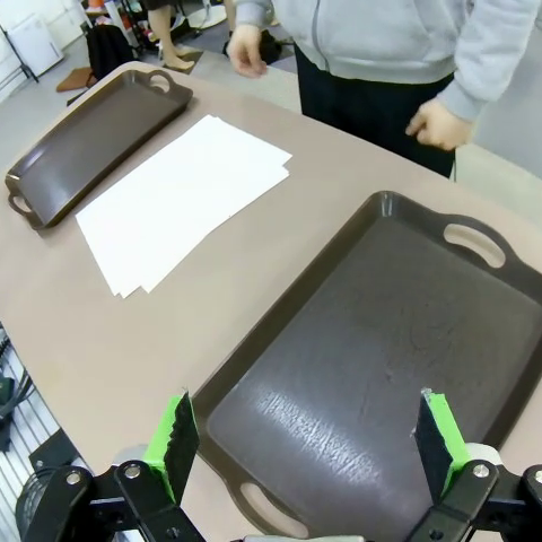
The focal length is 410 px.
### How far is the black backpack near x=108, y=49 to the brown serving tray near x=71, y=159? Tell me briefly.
approx 2.45 meters

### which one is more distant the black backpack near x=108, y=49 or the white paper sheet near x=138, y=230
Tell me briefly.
The black backpack is deeper.

